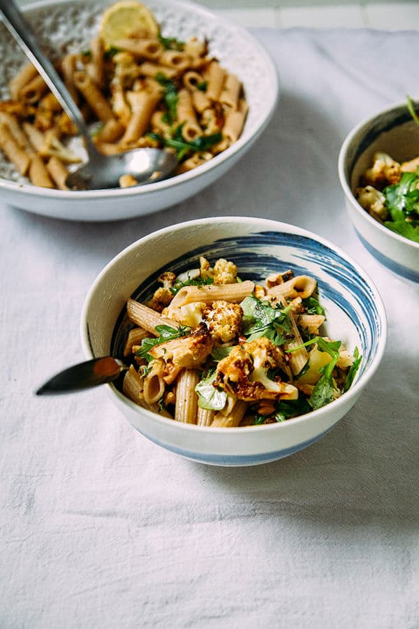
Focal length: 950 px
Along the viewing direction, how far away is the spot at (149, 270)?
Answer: ~54.9 cm
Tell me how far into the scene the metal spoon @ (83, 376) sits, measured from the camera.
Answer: ~45.9 cm
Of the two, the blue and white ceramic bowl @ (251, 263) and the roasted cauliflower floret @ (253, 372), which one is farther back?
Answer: the blue and white ceramic bowl
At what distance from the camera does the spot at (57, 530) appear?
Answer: ~50.0 cm
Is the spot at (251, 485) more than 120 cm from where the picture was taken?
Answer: no
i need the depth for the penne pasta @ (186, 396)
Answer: ~48.7 cm
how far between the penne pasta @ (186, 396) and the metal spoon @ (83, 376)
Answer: ~5.8 cm
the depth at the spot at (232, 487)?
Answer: ~51.1 cm
